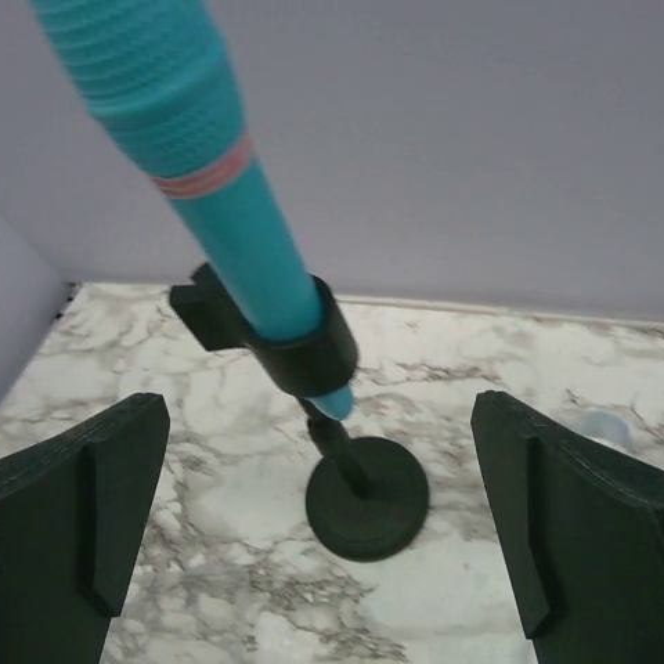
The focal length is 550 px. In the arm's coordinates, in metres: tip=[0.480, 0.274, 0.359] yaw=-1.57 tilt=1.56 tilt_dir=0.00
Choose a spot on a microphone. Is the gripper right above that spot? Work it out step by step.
Microphone: at (148, 65)
Spot straight below the gripper: (447, 640)
Error right in the image ≈ -0.026 m
Error up in the image ≈ 0.065 m
Image right, in the arm's axes = (cos(yaw), sin(yaw)) = (cos(-1.57), sin(-1.57)) = (0.001, -1.000)
Image up, in the arm's axes = (-sin(yaw), cos(yaw)) = (1.000, 0.001)
Move = error right · image right + error up · image up = -0.026 · (0.001, -1.000) + 0.065 · (1.000, 0.001) = (0.065, 0.026) m
Target = tip + move = (0.480, 0.274) + (0.065, 0.026) = (0.545, 0.300) m
Distance to move = √(0.065² + 0.026²) = 0.070 m
Lined up (within 0.02 m)? 0.070 ≥ 0.02, so no
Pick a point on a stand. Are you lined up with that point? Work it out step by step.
Stand: at (367, 490)
Spot straight below the gripper: (447, 640)
Error right in the image ≈ -0.050 m
Error up in the image ≈ 0.112 m
Image right, in the arm's axes = (cos(yaw), sin(yaw)) = (cos(-1.57), sin(-1.57)) = (0.001, -1.000)
Image up, in the arm's axes = (-sin(yaw), cos(yaw)) = (1.000, 0.001)
Move = error right · image right + error up · image up = -0.050 · (0.001, -1.000) + 0.112 · (1.000, 0.001) = (0.112, 0.050) m
Target = tip + move = (0.480, 0.274) + (0.112, 0.050) = (0.592, 0.324) m
Distance to move = √(0.112² + 0.050²) = 0.123 m
Lined up (within 0.02 m)? 0.123 ≥ 0.02, so no
